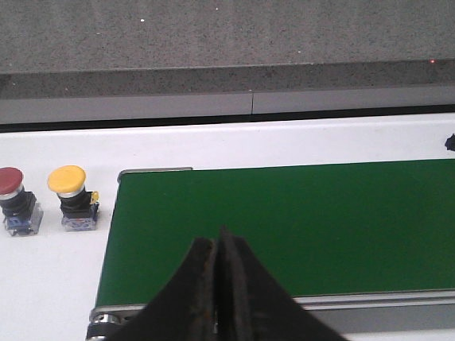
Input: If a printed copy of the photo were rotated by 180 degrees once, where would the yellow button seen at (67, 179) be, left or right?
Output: Right.
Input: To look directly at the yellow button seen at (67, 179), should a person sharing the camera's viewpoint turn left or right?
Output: Left.
